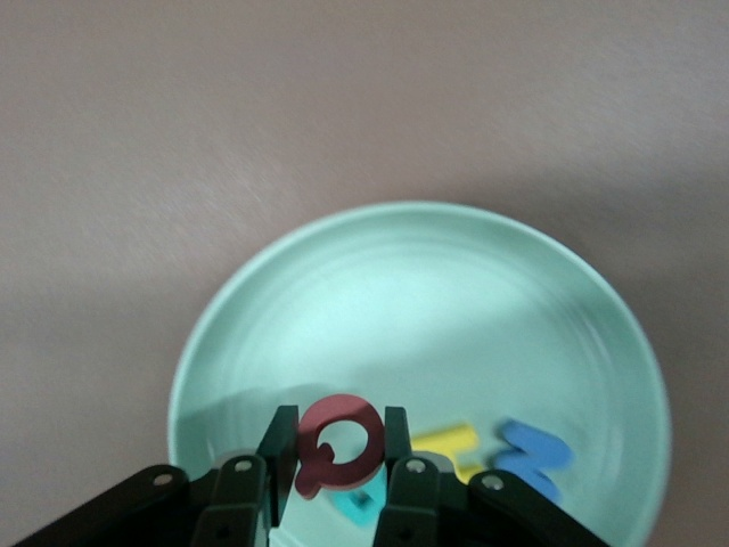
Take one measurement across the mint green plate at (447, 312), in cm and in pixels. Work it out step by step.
True size ≈ 18.2 cm
Opposite edges: (200, 320), (665, 396)
Apparent size = sqrt((665 - 200)^2 + (396 - 320)^2) = 471 px
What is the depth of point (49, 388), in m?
0.21
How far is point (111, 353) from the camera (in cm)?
20.4
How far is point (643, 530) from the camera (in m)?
0.18
